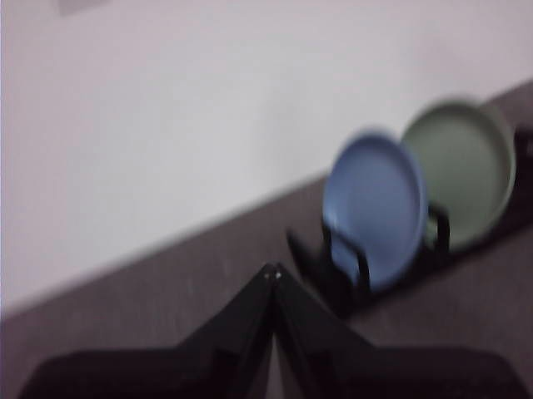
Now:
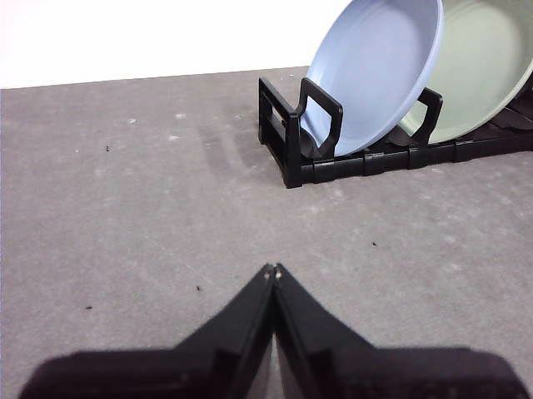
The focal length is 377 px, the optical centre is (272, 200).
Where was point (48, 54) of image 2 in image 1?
[109, 251]
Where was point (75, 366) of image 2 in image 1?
on the gripper
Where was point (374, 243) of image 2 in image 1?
hidden
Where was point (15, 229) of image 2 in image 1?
out of view
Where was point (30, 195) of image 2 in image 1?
out of view
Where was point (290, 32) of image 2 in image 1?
[296, 162]
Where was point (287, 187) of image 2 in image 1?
hidden
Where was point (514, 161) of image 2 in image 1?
out of view
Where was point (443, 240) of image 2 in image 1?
hidden
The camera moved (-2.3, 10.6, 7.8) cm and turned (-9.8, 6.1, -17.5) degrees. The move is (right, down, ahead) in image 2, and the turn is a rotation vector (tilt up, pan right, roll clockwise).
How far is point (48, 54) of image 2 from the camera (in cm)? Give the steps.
Match in image 1: (109, 251)
Lens distortion: small
With the camera's turn undone = (109, 251) rotated by (9.8, -6.1, 17.5) degrees = (60, 128)
Parallax in y = 128 - 54 = 74 px
Pixels from centre = 128 - 200 = -72 px
Depth = (focal length · move down - pixels from centre · move ahead) / parallax = (377 · 10.6 - (-72) · 7.8) / 74 = (3996.2 - (-561.6)) / 74 = 4557.8 / 74 = 61.6 cm
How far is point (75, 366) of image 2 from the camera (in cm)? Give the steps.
Match in image 1: it moves with the camera, so can't triangulate
Depth ≈ 5.4 cm
